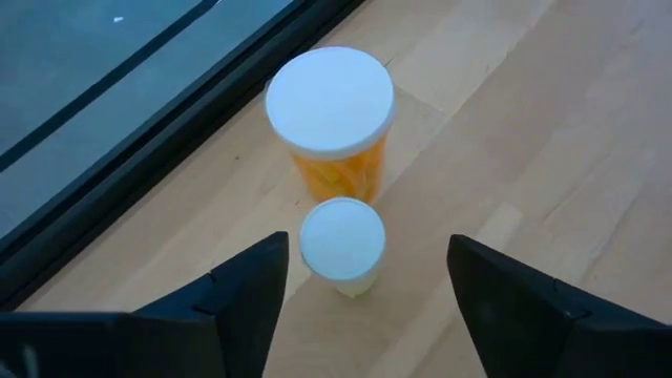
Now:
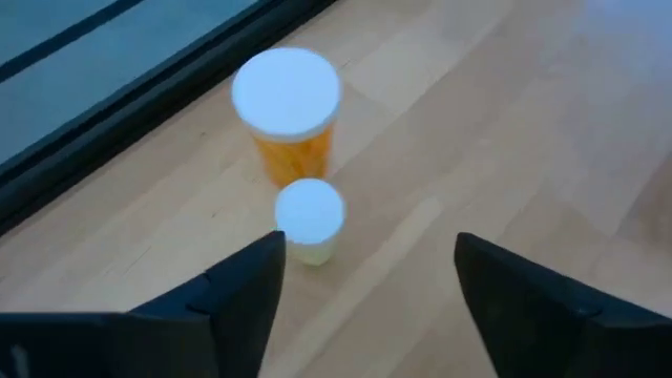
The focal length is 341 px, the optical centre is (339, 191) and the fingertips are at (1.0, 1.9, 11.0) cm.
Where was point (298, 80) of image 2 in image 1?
[342, 82]
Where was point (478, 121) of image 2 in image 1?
[549, 111]
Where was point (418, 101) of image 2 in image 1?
[475, 95]
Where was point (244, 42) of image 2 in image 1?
[275, 52]
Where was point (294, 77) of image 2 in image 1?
[337, 79]
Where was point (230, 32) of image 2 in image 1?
[261, 42]
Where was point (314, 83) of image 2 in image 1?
[361, 84]
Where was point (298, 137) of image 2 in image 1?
[345, 151]
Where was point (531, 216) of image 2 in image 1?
[641, 218]
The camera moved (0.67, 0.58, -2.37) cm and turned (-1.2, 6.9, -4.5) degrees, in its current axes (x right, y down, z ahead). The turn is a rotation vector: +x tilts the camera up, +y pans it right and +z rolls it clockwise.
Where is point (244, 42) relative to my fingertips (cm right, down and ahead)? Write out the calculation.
Same point in image 1: (275, 52)
Lens distortion: small
Without the rotation = (275, 52) rotated by (1.2, -6.9, 4.5) degrees = (243, 33)
Shift in y = 33 - 42 = -9 px, too small to triangulate
Estimated depth ≈ 21.9 cm
Right of the camera ≈ -6.2 cm
Down from the camera ≈ -9.7 cm
From the fingertips = (right, down, depth) - fingertips = (-6.2, -9.7, 21.9) - (1.0, 1.9, 11.0) = (-7.2, -11.6, 10.9) cm
Would closing now pinch that exact spot? no
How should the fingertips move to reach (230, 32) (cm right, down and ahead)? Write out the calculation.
Same point in image 1: (261, 42)
Lens distortion: small, but the shift is too small to rely on once the turn is undone
Estimated depth ≈ 21.7 cm
Right of the camera ≈ -7.0 cm
Down from the camera ≈ -10.3 cm
From the fingertips = (right, down, depth) - fingertips = (-7.0, -10.3, 21.7) - (1.0, 1.9, 11.0) = (-8.0, -12.2, 10.7) cm
Would closing now pinch that exact spot? no
